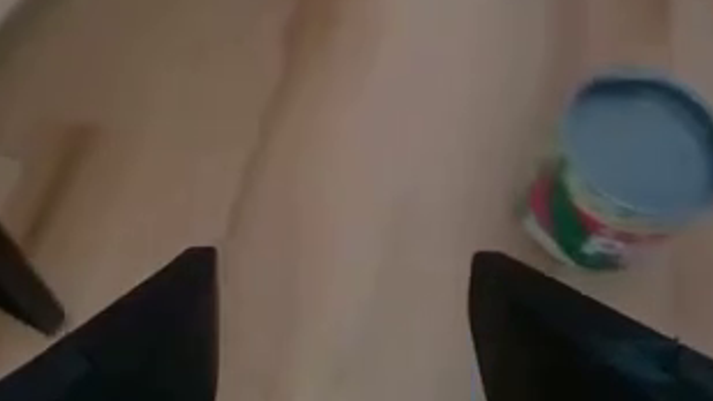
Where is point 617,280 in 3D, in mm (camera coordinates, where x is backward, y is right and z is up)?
(-321, 107, -33)

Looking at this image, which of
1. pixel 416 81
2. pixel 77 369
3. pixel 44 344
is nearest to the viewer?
pixel 77 369

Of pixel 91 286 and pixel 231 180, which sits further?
pixel 231 180

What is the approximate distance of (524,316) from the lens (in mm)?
91

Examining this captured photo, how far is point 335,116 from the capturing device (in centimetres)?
34.1

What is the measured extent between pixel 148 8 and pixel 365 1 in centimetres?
10.8

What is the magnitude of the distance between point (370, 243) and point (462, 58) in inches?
4.28

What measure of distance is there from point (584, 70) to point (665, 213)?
11.7 cm

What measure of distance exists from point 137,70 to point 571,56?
209 millimetres

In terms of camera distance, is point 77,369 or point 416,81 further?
point 416,81

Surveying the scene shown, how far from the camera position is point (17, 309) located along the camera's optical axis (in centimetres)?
28.2

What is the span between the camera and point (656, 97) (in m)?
0.300

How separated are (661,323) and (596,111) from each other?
92 mm

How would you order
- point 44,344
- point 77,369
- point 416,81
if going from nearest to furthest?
1. point 77,369
2. point 44,344
3. point 416,81

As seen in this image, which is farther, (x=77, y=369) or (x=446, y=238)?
(x=446, y=238)

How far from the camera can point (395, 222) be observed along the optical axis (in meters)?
0.321

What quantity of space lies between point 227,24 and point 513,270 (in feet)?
0.937

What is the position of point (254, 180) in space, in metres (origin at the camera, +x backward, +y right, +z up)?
(-0.322, -0.045, 0.009)

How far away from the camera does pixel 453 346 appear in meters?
0.301

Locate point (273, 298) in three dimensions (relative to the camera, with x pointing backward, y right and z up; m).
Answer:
(-0.300, -0.034, -0.039)

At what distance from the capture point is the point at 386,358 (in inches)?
11.61

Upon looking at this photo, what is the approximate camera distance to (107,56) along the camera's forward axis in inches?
13.40

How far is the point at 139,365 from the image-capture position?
0.068 meters
